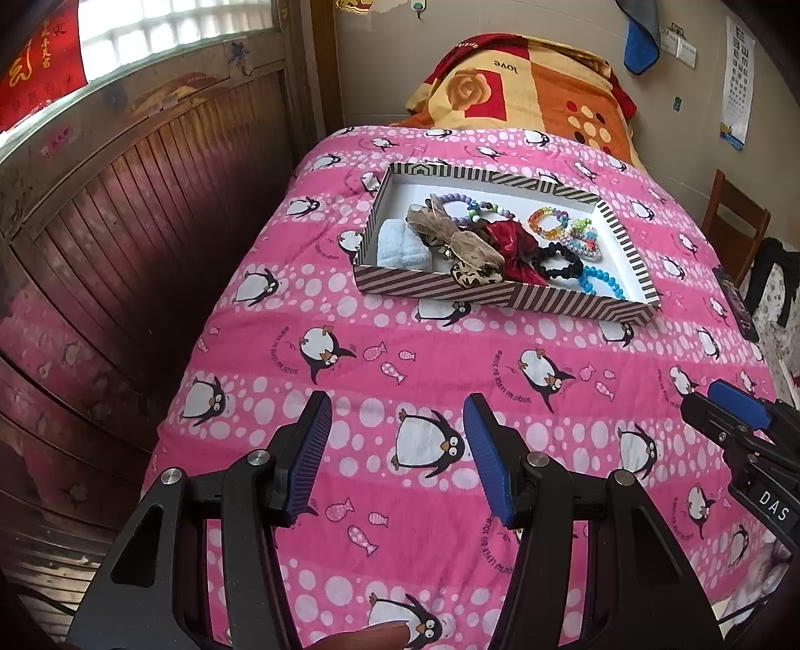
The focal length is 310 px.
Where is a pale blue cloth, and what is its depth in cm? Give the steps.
Position in the image: (402, 247)
Edge pixels: (377, 241), (424, 245)
Apparent size = sqrt((424 - 377)**2 + (245 - 241)**2) = 47 px
Actual size ~ 4.4 cm
Depth = focal length * actual size / apparent size = 310 * 4.4 / 47 = 29.0 cm
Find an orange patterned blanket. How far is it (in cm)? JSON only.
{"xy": [525, 85], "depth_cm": 48.1}
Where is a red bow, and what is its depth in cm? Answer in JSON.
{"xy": [510, 239], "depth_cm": 30.8}
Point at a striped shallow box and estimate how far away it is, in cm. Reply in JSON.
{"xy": [439, 289], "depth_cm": 27.4}
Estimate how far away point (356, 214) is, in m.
0.37
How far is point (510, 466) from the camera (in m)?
0.07
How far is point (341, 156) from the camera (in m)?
0.45
